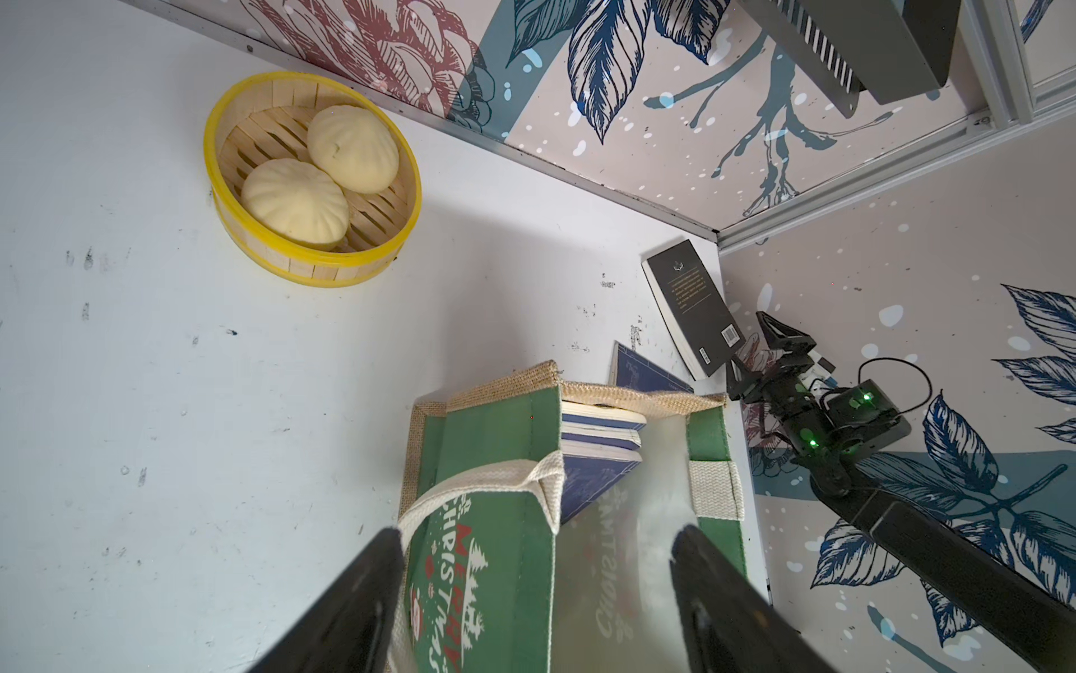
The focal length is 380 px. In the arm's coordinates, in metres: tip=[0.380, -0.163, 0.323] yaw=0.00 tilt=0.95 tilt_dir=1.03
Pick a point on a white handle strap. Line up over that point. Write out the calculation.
White handle strap: pixel (513, 475)
Going straight down, the gripper lands at: (332, 481)
Offset right in the picture ≈ 0.054 m
Offset up in the picture ≈ 0.010 m
Picture right, in the arm's axes = (cos(yaw), sin(yaw)) = (cos(0.00), sin(0.00)) = (1.000, 0.000)
Picture up, in the arm's axes = (-sin(yaw), cos(yaw)) = (0.000, 1.000)
Move = offset right × picture right + offset up × picture up = 0.054 × (1.000, 0.000) + 0.010 × (0.000, 1.000) = (0.054, 0.010) m
New position = tip + move = (0.380, -0.163) + (0.054, 0.010) = (0.434, -0.153) m
Length of the move = √(0.054² + 0.010²) = 0.055 m
Already lined up (within 0.02 m)? 0.055 ≥ 0.02, so no
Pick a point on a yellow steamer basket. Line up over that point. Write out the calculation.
Yellow steamer basket: pixel (259, 120)
Going straight down, the gripper lands at: (332, 481)
Offset right in the picture ≈ -0.104 m
Offset up in the picture ≈ 0.285 m
Picture right, in the arm's axes = (cos(yaw), sin(yaw)) = (cos(0.00), sin(0.00)) = (1.000, 0.000)
Picture up, in the arm's axes = (-sin(yaw), cos(yaw)) = (0.000, 1.000)
Move = offset right × picture right + offset up × picture up = -0.104 × (1.000, 0.000) + 0.285 × (0.000, 1.000) = (-0.104, 0.285) m
New position = tip + move = (0.380, -0.163) + (-0.104, 0.285) = (0.276, 0.122) m
Length of the move = √((-0.104)² + 0.285²) = 0.303 m
Already lined up (within 0.02 m)? 0.303 ≥ 0.02, so no
